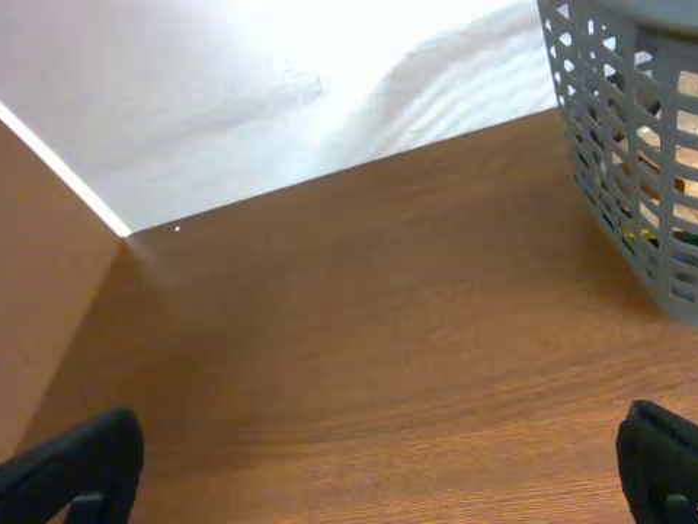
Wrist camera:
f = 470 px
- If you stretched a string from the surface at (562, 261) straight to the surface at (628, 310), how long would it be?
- 0.082 m
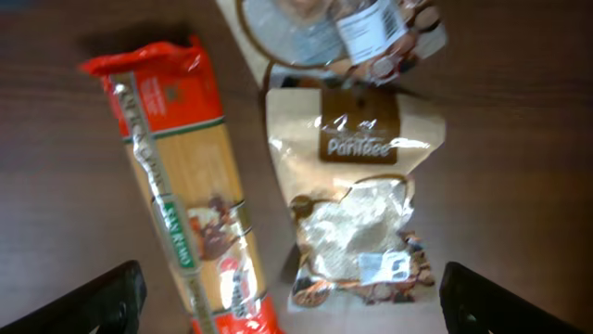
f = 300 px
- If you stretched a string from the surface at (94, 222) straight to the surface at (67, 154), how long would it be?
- 0.068 m
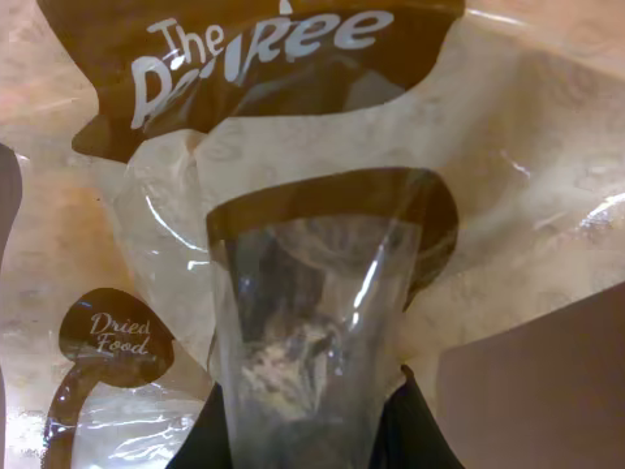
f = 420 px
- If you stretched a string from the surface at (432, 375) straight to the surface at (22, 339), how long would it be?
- 0.216 m
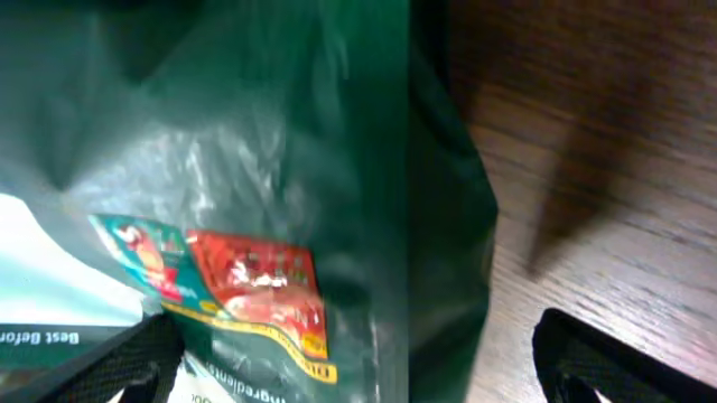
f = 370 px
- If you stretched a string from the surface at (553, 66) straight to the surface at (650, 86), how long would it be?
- 0.019 m
